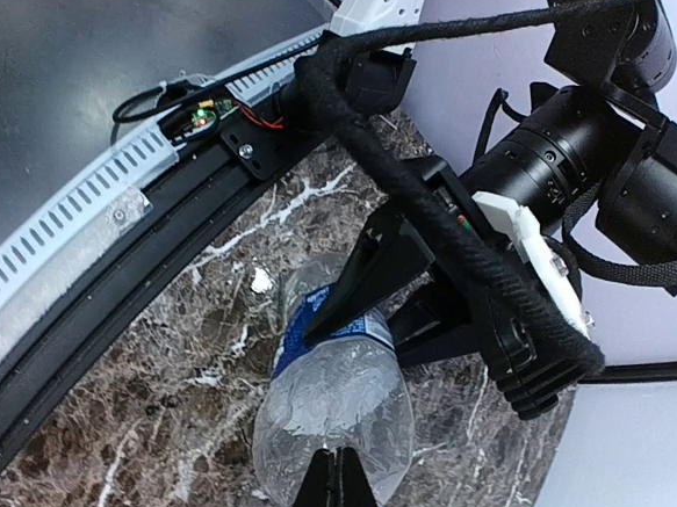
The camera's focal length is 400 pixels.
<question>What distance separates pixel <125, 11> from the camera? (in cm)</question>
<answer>Its depth is about 33.4 centimeters.</answer>
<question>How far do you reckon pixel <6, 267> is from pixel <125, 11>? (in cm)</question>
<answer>Around 29.1 centimeters, point to point.</answer>
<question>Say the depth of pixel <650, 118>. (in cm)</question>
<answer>13.9 centimeters, roughly.</answer>
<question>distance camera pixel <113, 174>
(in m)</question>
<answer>It's about 0.309 meters away.</answer>
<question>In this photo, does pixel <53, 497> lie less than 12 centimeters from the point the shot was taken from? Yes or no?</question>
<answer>No</answer>
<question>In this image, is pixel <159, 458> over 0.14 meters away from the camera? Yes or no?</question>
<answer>Yes</answer>
